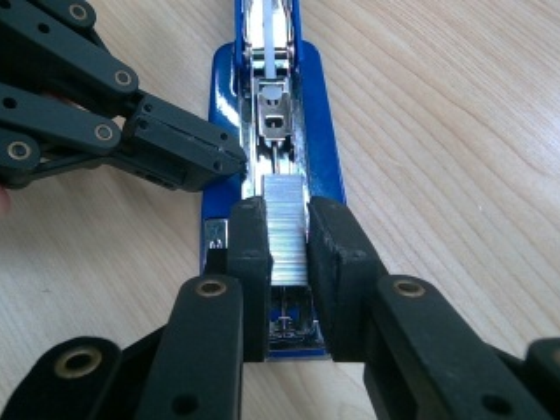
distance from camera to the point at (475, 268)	155 mm.
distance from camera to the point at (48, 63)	104 mm.
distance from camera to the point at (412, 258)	155 mm.
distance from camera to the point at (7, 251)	145 mm.
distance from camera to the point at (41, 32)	101 mm.
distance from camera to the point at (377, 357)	70 mm.
